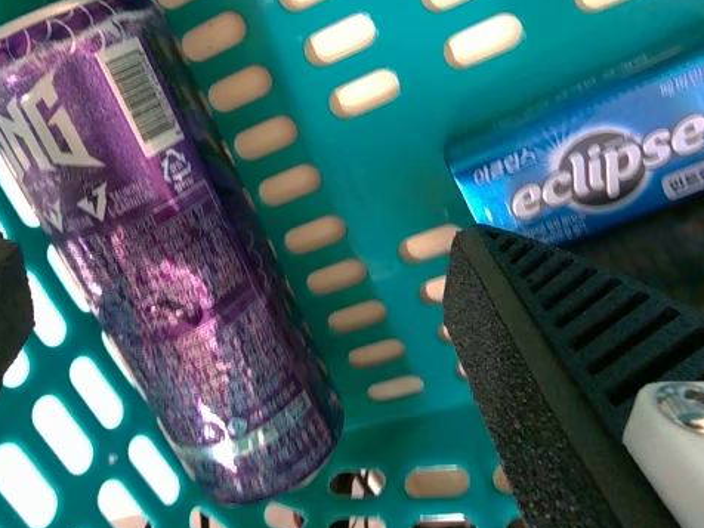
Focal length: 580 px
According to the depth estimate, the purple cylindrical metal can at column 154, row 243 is 147 mm from the camera.
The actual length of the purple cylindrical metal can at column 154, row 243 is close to 148 mm.
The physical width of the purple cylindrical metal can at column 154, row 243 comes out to 52 mm.
